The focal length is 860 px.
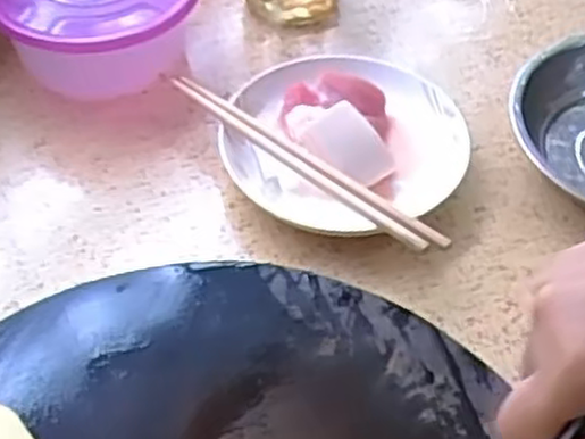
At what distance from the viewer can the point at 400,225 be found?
0.538 m

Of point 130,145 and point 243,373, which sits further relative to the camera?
point 130,145

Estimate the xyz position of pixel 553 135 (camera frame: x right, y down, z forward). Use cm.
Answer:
(19.6, -6.3, 65.1)

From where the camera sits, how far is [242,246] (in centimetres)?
57.6

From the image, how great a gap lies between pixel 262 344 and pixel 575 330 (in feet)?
0.697

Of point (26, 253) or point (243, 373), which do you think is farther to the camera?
point (26, 253)

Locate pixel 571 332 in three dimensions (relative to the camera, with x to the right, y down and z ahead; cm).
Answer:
(9.5, 3.8, 29.2)

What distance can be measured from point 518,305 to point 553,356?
25.7 cm

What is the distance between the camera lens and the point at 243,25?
73.6cm

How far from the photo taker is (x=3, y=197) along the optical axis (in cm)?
59.7

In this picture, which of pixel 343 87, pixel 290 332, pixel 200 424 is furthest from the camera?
pixel 343 87

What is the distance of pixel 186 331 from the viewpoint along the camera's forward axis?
1.544 feet

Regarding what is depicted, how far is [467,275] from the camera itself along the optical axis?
562 millimetres

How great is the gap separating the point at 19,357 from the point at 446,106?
0.350 m

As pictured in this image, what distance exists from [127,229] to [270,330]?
0.150 m

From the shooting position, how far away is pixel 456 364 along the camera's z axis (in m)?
0.465

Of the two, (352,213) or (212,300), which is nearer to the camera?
(212,300)

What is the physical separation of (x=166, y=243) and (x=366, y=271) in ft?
0.443

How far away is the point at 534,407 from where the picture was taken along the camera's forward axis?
304 millimetres

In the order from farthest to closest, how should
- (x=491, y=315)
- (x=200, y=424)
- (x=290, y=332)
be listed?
(x=491, y=315), (x=290, y=332), (x=200, y=424)

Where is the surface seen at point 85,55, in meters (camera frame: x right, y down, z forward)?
(-0.146, -0.116, 0.602)

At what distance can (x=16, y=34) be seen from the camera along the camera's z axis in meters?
0.608

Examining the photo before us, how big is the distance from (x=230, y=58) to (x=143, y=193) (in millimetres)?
167
